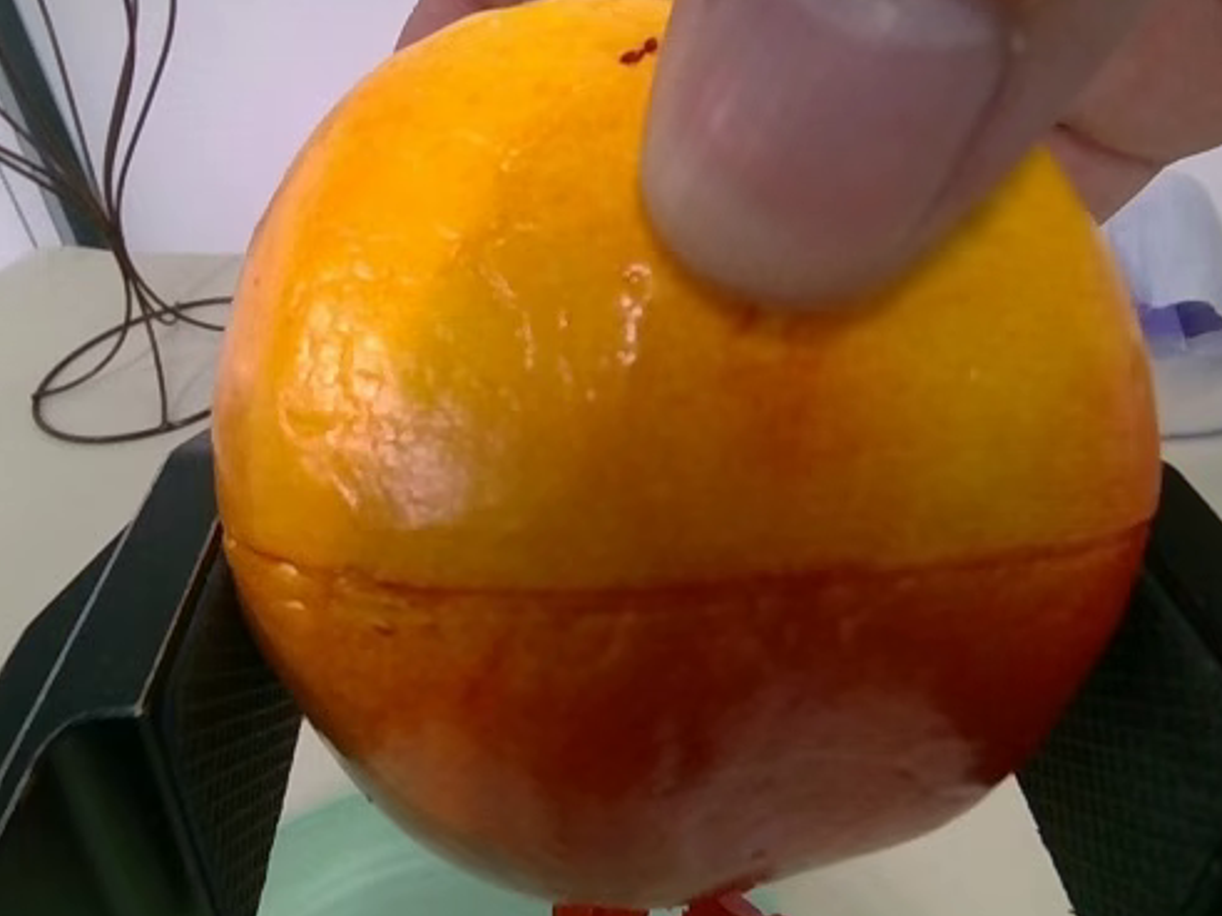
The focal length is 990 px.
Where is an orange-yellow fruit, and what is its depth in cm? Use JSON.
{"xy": [678, 446], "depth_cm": 5.4}
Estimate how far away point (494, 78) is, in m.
0.06
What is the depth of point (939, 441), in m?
0.06
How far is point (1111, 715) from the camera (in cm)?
6.7
